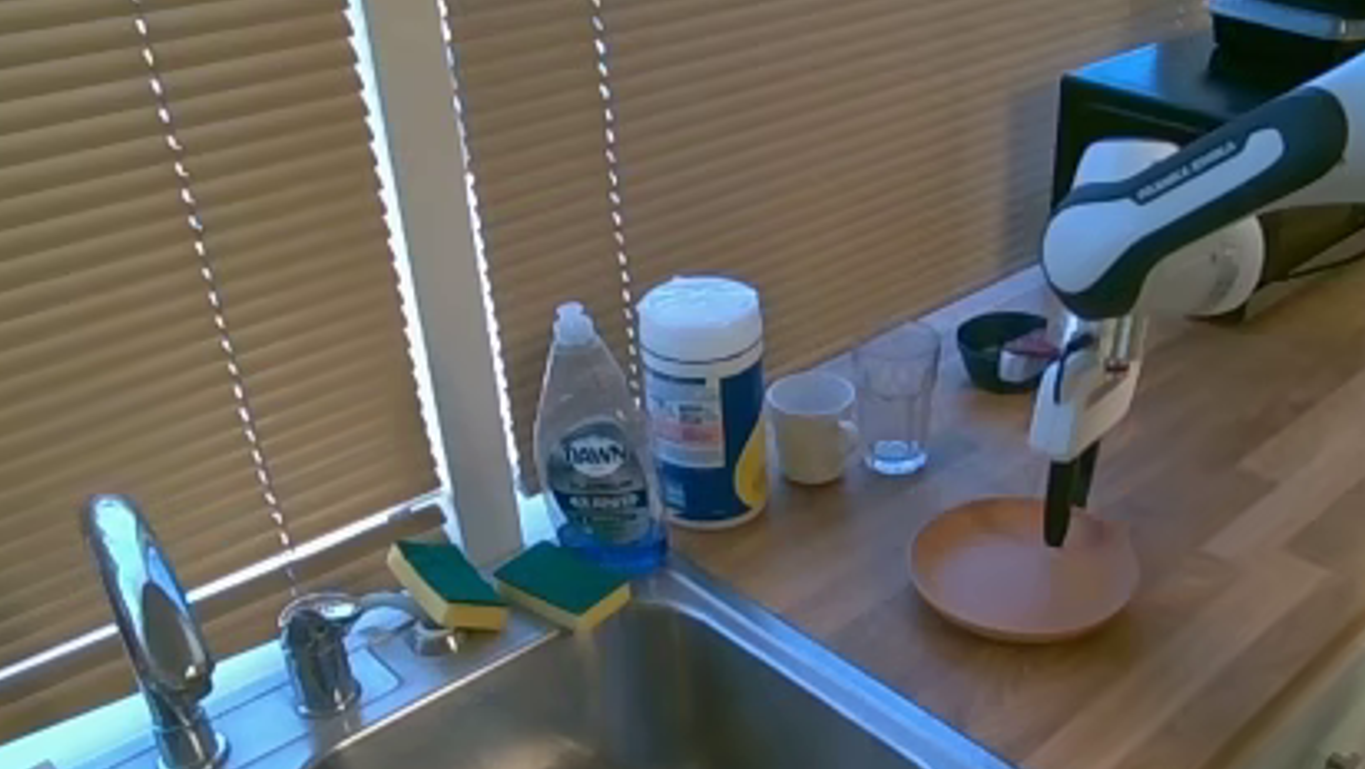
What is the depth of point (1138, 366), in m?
1.21
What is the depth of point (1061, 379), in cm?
105.8
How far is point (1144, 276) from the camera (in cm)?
95.0
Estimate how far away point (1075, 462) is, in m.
1.13
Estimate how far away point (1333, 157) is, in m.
0.83
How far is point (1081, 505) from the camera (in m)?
1.20
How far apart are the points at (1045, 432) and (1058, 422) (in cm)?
1.4
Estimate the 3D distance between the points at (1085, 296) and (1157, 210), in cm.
8.5
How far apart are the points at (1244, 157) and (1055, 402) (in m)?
0.27
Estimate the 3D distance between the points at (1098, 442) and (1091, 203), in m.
0.29
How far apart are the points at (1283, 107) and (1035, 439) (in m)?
0.33
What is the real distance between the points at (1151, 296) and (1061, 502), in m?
0.23
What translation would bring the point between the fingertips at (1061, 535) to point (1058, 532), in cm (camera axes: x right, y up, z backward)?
-0.9, 0.5, 3.5
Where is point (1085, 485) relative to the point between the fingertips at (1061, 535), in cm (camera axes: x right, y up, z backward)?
2.2, 4.4, -0.6
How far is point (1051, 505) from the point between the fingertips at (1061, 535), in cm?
5.4
